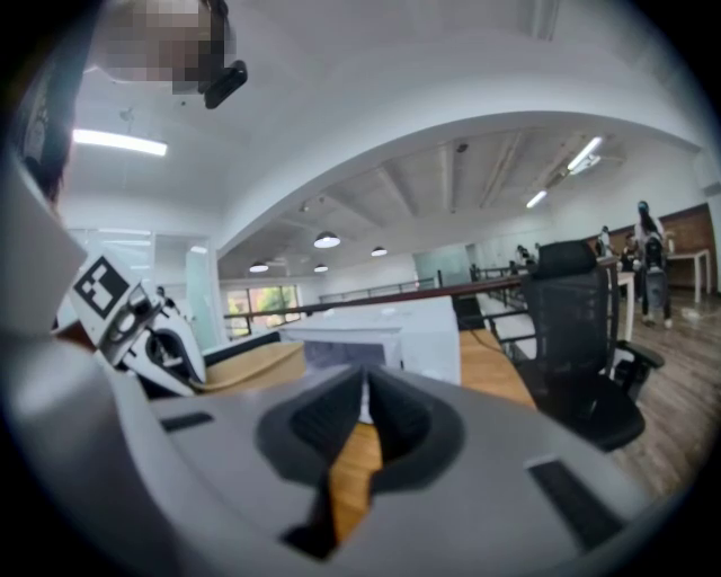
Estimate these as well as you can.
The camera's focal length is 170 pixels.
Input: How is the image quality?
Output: Slightly blurry, with fisheye distortion
Input: Depth reading at point (474, 302)? A rough figure will do. Say it as you would aloud.
Output: Five hundred centimetres.
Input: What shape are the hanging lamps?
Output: The hanging lamps are dome-shaped.
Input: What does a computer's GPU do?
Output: It handles graphics and other highly parallel calculations.
Input: Is point (316, 189) nearer to the point the photo was taken from than the microwave located at (383, 333)?
Output: No.
Input: Would you say point (407, 144) sits under 67 centimetres away from the camera?
Output: No.
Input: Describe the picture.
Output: A gripper camera looks over a wooden desk with a white box-like appliance and a second gripper, in a bright office with a black chair and people in the background.
